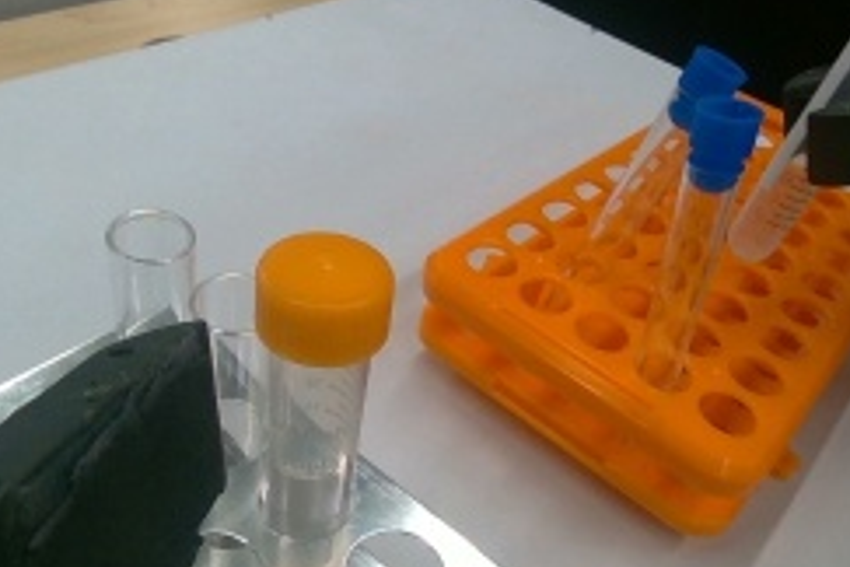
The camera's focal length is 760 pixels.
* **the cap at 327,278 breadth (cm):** 1.9
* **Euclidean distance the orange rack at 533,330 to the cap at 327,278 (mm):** 125
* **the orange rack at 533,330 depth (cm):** 23.2
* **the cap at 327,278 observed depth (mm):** 113
